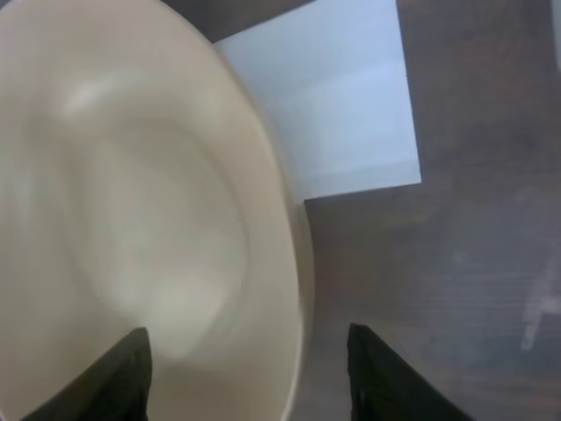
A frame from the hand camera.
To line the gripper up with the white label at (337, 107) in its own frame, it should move 4 cm to the right and 5 cm up.
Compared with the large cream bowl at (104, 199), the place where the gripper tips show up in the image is lower.
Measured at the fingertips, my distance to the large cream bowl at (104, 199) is 13 cm.
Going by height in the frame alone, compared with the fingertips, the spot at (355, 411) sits lower.
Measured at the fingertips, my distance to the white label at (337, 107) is 10 cm.
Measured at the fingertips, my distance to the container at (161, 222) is 10 cm.
